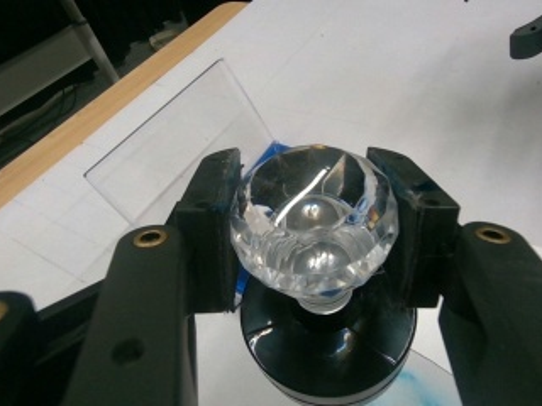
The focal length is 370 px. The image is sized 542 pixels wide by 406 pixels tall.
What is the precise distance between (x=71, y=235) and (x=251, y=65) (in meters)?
0.283

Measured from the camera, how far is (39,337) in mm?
65

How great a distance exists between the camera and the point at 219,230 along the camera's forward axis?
0.082 meters

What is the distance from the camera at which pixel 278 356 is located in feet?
0.315

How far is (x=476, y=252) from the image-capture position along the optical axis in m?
0.070

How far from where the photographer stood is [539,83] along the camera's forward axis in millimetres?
334

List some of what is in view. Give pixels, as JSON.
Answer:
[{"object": "clear lid", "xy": [180, 144]}]

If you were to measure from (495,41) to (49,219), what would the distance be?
49.1 centimetres

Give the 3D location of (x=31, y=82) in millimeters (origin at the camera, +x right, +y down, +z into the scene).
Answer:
(-1003, -508, 1570)

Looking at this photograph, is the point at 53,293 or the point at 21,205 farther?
the point at 21,205

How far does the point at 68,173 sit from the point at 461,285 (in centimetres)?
39.8

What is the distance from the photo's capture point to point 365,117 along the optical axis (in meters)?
0.350

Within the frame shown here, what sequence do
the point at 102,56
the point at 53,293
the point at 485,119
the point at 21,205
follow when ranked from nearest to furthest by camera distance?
the point at 53,293
the point at 485,119
the point at 21,205
the point at 102,56

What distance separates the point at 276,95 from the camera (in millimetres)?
403

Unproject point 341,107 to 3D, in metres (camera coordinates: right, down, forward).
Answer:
(0.071, -0.096, 0.367)

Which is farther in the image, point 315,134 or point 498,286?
point 315,134

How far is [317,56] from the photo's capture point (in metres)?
0.441

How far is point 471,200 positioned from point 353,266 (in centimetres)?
22.5
